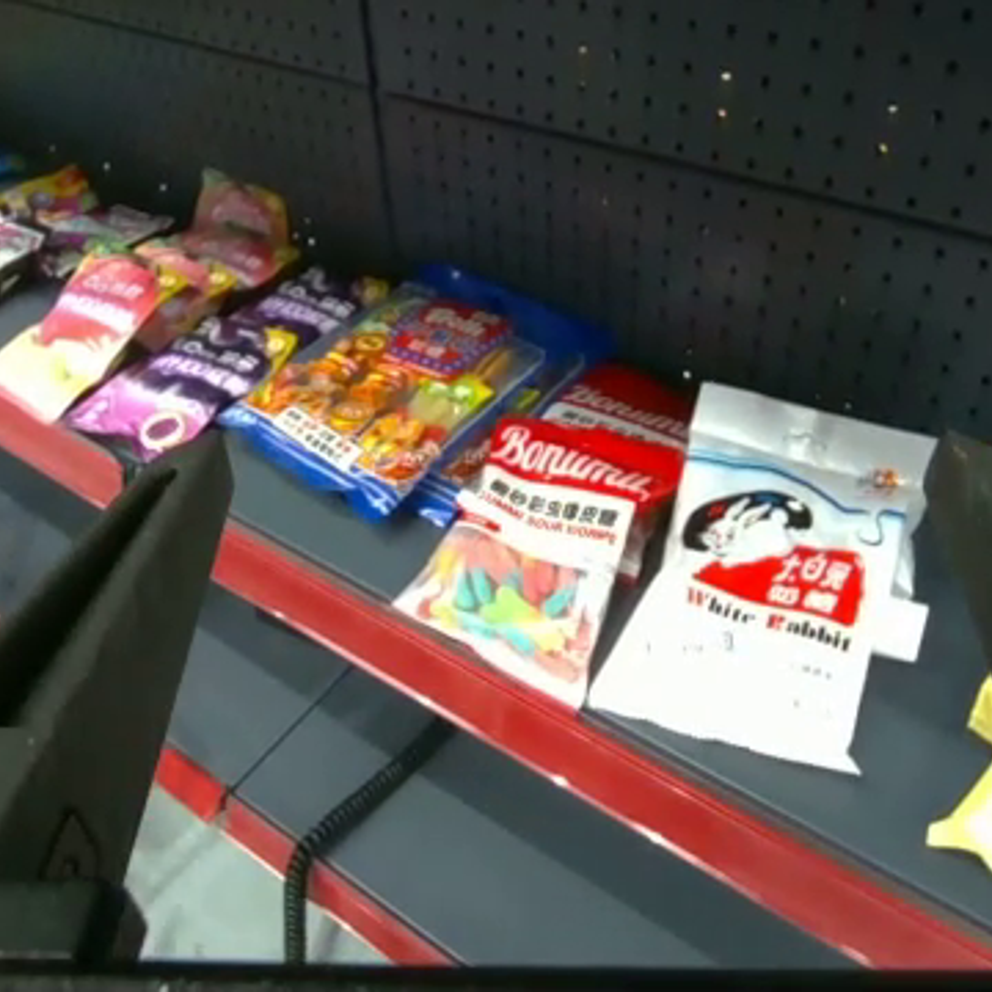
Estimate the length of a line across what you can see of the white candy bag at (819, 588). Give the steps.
Physical span ~ 14.0 cm
Opposite edges: (668, 546), (918, 616)
Apparent span = sqrt((918 - 668)**2 + (616 - 546)**2) = 260 px
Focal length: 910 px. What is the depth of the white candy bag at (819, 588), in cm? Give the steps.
Distance = focal length * physical span / apparent span = 910 * 14.0 / 260 = 49.0 cm
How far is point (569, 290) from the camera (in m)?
0.714
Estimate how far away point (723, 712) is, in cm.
48.1
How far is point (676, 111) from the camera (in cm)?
57.8
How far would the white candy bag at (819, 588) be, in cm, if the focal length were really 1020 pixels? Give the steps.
Distance = focal length * physical span / apparent span = 1020 * 14.0 / 260 = 54.9 cm
